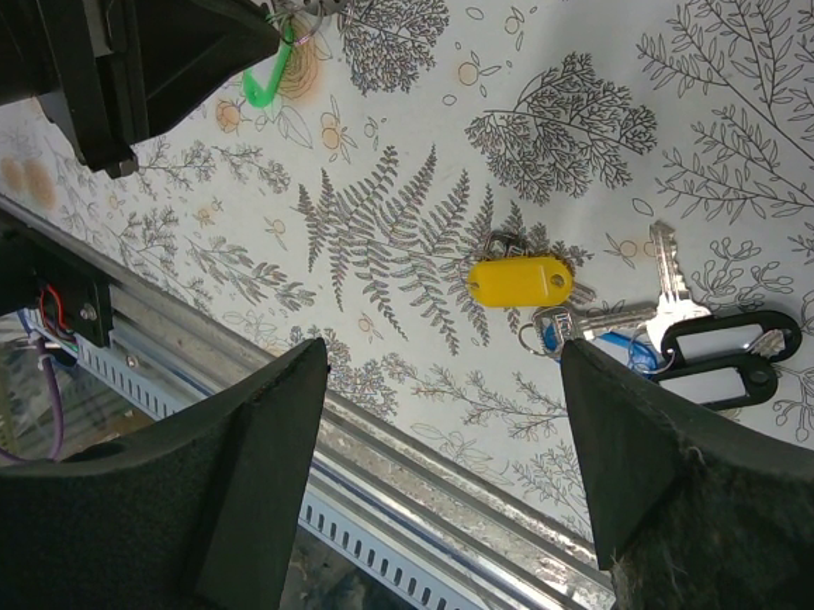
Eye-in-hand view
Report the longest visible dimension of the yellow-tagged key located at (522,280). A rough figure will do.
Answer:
48 millimeters
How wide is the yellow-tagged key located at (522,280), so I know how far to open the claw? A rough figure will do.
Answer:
21 millimeters
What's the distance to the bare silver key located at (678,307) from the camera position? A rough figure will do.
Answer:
213 millimeters
